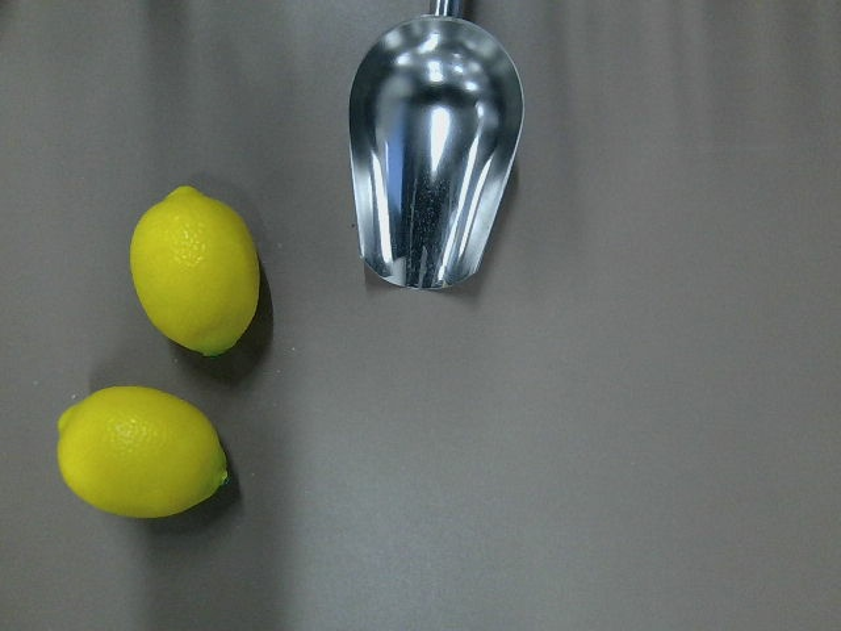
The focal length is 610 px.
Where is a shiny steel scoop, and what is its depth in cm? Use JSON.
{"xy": [436, 92], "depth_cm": 33.9}
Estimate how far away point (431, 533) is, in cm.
37.9
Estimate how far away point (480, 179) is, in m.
0.351
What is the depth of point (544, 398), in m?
0.381
